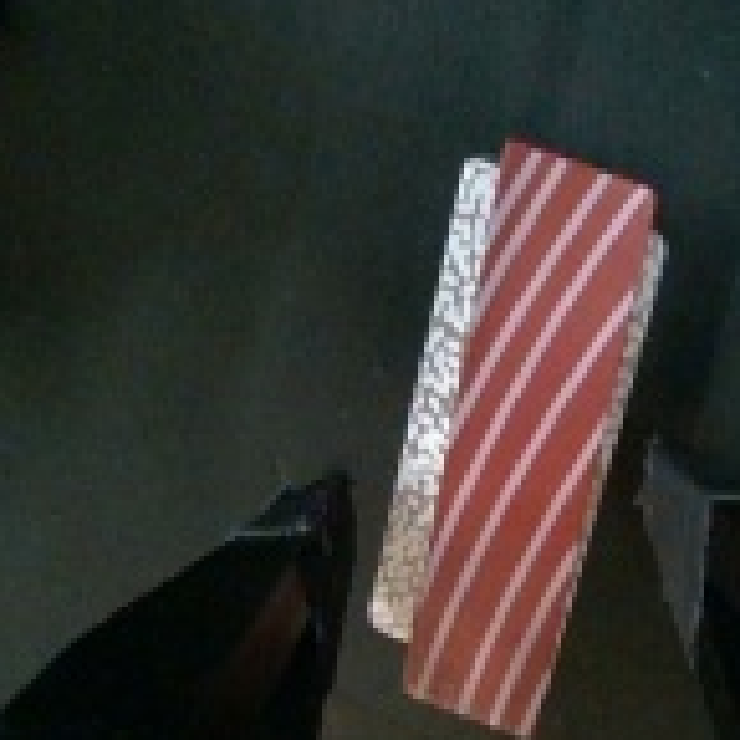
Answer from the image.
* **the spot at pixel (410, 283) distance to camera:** 16.3 centimeters
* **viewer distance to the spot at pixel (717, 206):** 14.7 centimeters
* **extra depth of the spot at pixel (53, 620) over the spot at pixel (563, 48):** 4.7 centimeters
